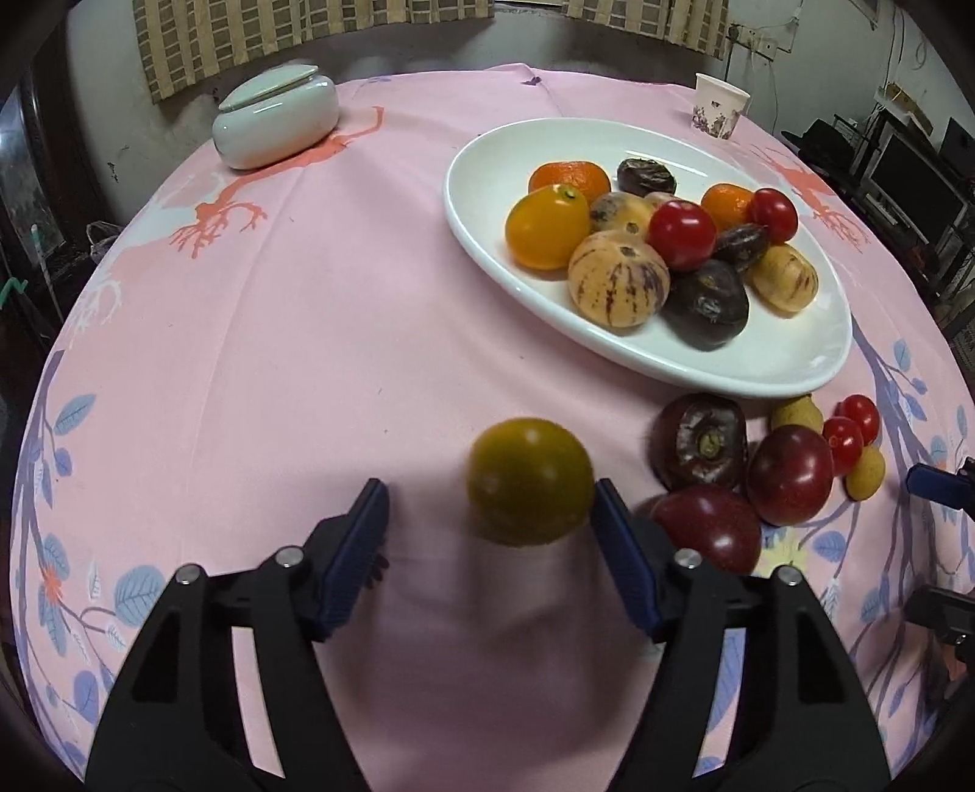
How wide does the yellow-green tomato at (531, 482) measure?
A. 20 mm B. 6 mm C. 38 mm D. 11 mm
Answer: C
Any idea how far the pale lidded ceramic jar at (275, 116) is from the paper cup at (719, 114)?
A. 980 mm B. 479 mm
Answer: B
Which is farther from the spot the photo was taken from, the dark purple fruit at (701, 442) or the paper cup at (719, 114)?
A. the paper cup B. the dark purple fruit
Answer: A
